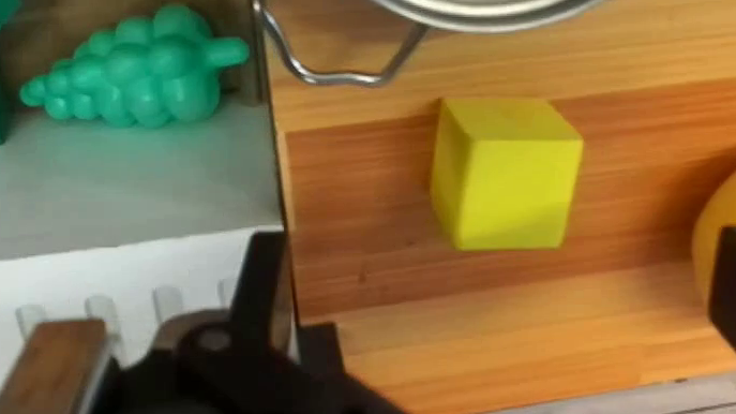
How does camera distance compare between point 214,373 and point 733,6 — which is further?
point 733,6

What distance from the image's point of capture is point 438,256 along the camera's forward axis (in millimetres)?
226

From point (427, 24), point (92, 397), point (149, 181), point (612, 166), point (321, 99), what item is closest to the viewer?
point (92, 397)

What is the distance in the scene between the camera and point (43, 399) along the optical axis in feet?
0.324

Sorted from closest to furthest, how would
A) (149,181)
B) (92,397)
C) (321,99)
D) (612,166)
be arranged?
1. (92,397)
2. (321,99)
3. (612,166)
4. (149,181)

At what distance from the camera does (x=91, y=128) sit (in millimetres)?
280

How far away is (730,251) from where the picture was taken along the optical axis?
0.155 meters

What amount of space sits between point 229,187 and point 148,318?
4.4 cm

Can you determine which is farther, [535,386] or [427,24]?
[535,386]

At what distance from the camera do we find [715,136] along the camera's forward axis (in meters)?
0.221

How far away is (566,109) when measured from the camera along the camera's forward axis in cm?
21.0

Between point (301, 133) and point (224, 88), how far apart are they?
98 millimetres

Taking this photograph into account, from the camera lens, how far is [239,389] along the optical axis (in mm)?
101

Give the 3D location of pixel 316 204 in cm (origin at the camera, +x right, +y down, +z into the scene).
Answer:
(-1.4, -0.1, 21.2)

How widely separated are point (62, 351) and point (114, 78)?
0.554 feet

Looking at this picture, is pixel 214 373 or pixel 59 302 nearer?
pixel 214 373

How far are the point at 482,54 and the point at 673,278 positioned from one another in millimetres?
99

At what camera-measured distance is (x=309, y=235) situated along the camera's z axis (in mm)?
216

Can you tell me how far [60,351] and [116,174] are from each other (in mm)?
148

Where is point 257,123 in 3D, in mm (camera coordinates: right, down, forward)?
(-39, -29, 275)

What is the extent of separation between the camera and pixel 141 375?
113 mm

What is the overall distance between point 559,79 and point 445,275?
0.065m

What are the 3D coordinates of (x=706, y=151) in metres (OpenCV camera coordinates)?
(0.097, -0.016, 0.223)
